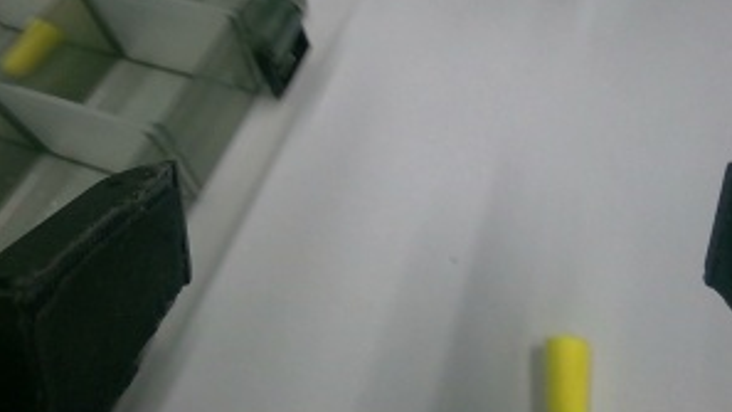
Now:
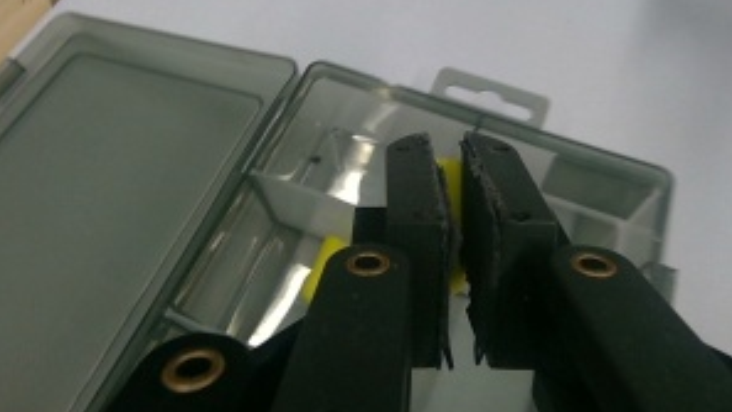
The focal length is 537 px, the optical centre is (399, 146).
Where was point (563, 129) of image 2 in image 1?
out of view
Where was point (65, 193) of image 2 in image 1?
out of view
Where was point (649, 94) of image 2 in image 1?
out of view
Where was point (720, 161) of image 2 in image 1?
out of view
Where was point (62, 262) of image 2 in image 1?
out of view
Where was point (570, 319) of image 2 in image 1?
on the gripper
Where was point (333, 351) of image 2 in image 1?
on the gripper
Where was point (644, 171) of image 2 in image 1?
out of view
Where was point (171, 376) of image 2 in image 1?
on the gripper
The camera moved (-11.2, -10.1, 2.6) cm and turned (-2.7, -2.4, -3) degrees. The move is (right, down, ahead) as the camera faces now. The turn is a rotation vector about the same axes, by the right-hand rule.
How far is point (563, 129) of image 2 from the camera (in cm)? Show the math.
Match in image 1: out of view, so can't triangulate
Depth ≈ 23.1 cm
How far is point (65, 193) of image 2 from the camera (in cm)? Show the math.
Match in image 1: out of view, so can't triangulate
Depth ≈ 21.5 cm
